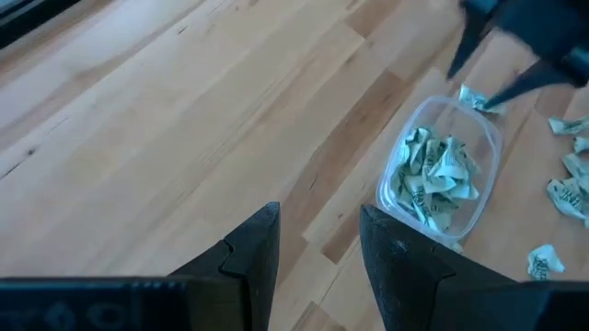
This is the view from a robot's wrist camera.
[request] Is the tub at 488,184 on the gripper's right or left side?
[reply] Easy: right.
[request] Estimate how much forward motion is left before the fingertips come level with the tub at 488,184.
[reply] Looks like 8.6 inches.
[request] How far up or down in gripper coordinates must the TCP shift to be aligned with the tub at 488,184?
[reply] The gripper should go 3.1 inches down.
